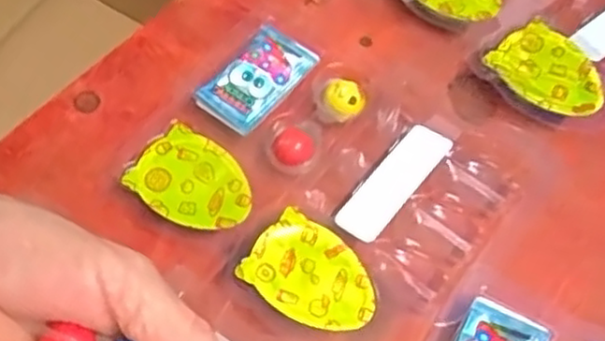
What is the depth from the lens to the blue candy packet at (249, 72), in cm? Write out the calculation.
Opposite edges: (216, 119), (294, 40)
Real size parallel to the image plane ≈ 5.1 cm
Size in the image = √((294 − 216)² + (119 − 40)²) = 111 px
Focal length ≈ 710 px
Distance from the camera = focal length × real size ÷ size in the image = 710 × 5.1 ÷ 111 = 32.6 cm
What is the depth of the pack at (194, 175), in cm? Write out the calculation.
Opposite edges: (150, 140), (243, 221)
Real size parallel to the image plane ≈ 5.2 cm
Size in the image = √((243 − 150)² + (221 − 140)²) = 123 px
Distance from the camera = focal length × real size ÷ size in the image = 710 × 5.2 ÷ 123 = 30.0 cm
